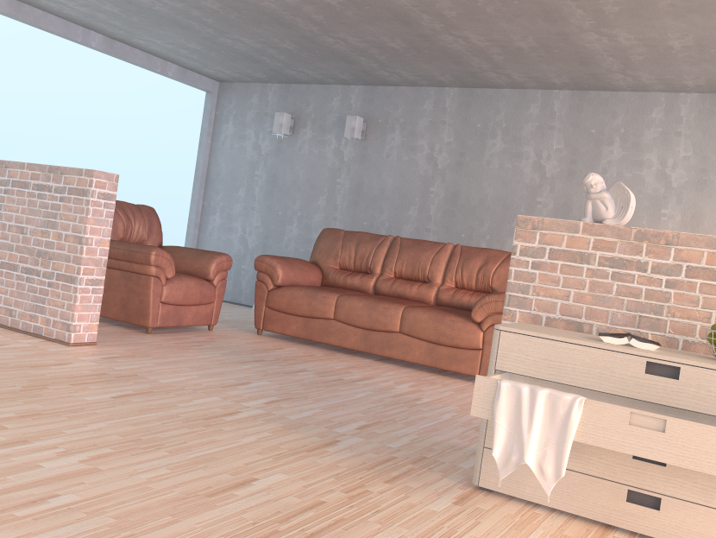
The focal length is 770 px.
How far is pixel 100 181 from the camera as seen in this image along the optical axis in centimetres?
453

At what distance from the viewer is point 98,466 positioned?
2482 mm

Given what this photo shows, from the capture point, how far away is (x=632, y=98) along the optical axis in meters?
6.59

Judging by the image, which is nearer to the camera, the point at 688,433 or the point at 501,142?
the point at 688,433

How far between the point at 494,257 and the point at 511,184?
3.98 feet

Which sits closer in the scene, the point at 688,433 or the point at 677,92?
the point at 688,433

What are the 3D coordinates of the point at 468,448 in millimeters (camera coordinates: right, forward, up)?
(496, 3466, -804)

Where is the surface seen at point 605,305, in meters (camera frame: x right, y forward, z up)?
(0.99, 3.10, -0.14)

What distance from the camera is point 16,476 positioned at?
2.29 metres

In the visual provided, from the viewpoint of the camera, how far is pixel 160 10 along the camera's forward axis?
603 cm

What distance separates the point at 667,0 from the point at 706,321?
2319 mm

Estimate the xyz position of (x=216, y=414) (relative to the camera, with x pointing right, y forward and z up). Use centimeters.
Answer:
(-63, 341, -64)

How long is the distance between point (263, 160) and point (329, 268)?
2.21 metres

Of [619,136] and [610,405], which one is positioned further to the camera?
[619,136]

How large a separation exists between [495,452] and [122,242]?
12.1 feet

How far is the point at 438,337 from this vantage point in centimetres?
544

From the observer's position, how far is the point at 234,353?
5.12m

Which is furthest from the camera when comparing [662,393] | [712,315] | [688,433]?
[712,315]

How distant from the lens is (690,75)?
586 cm

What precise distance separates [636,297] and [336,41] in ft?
13.1

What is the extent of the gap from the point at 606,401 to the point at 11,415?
2.22 meters

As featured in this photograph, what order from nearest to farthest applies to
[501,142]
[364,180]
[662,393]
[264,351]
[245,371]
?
[662,393]
[245,371]
[264,351]
[501,142]
[364,180]

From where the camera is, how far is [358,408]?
13.0ft
